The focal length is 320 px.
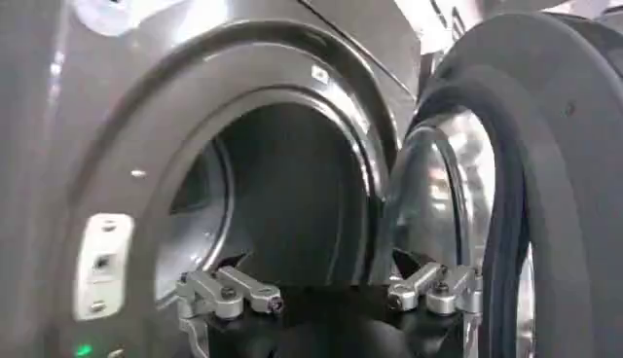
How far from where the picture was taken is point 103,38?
9.25 inches

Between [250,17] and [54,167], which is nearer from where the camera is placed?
[54,167]

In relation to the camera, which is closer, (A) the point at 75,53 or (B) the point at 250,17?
(A) the point at 75,53

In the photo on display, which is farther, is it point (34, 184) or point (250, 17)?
point (250, 17)

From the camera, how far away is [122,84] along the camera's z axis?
24.7 centimetres

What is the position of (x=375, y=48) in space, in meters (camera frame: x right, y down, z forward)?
(0.103, -0.222, 0.526)

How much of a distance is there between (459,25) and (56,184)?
407.9 centimetres

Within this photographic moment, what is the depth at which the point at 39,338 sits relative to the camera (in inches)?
8.66

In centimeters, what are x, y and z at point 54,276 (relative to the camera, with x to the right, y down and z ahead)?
(-18.2, 6.6, 22.5)

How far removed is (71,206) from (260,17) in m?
0.25

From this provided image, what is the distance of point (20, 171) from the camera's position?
0.21 metres

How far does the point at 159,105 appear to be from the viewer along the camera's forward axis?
27.7 centimetres

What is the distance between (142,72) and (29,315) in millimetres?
191

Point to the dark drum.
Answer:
(283, 184)

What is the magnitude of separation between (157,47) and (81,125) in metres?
0.09

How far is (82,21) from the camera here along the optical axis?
22.5cm

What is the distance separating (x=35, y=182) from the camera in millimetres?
213

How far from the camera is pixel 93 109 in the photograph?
234mm
